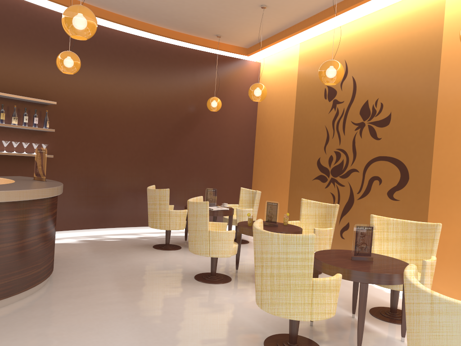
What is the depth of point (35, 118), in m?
6.345
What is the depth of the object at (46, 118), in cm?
651.8
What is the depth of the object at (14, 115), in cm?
613.3
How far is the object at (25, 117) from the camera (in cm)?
625.6
